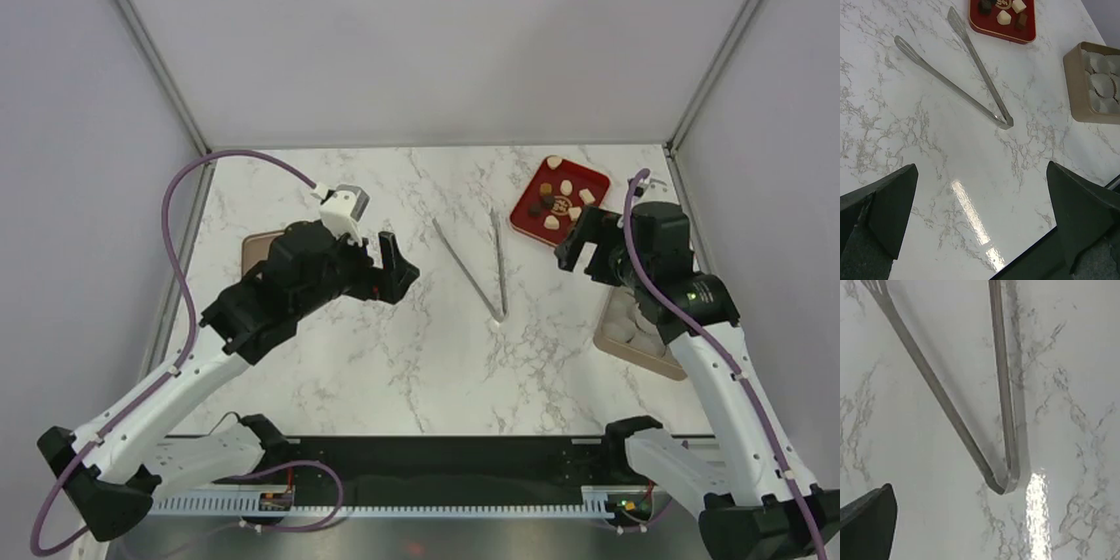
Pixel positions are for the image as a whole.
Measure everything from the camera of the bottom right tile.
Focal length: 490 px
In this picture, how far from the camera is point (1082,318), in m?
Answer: 0.384 metres.
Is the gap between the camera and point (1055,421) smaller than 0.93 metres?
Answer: Yep.
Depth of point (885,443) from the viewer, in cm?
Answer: 46.0 centimetres.
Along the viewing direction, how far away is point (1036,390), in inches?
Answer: 15.6 inches.
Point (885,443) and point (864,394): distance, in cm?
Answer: 5.2 centimetres.
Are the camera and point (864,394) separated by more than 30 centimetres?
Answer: Yep.
